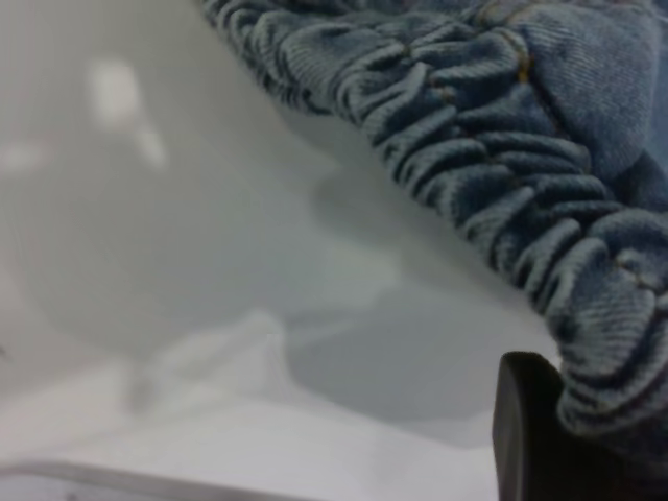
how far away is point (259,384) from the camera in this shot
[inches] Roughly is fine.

10in

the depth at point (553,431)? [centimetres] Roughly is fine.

10cm

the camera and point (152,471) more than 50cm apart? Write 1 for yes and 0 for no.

0

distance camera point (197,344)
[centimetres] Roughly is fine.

23cm

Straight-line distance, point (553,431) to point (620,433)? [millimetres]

16mm

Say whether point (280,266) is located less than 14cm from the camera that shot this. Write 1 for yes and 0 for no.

0

